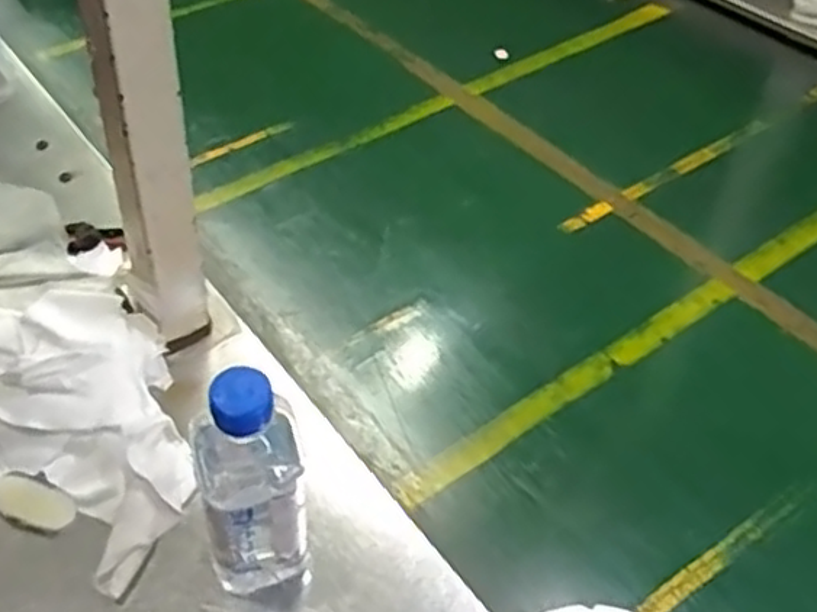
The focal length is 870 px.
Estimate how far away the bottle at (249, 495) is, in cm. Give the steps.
Edges: (229, 368), (274, 588)
Physical span ≈ 12.7 cm
Span in pixels = √((274 - 229)² + (588 - 368)²) = 225 px
Depth = focal length × physical span / span in pixels = 870 × 12.7 / 225 = 49.1 cm
